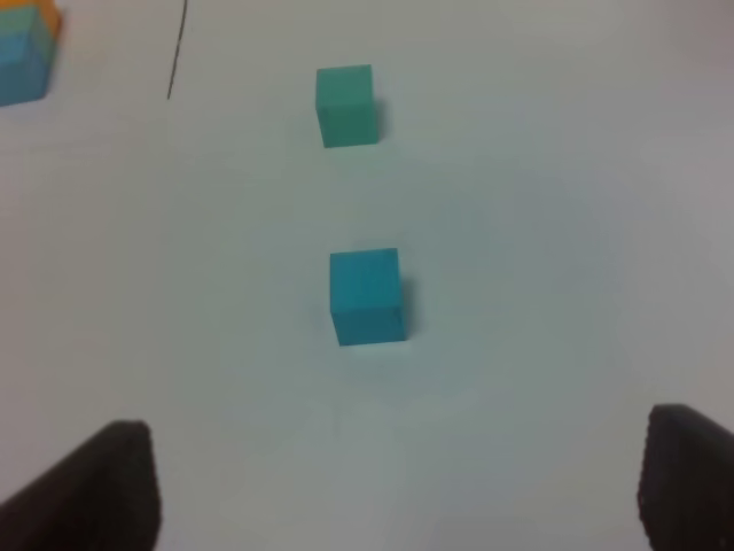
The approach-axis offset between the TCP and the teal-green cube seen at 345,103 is 39.3 cm.
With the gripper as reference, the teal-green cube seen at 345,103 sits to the left.
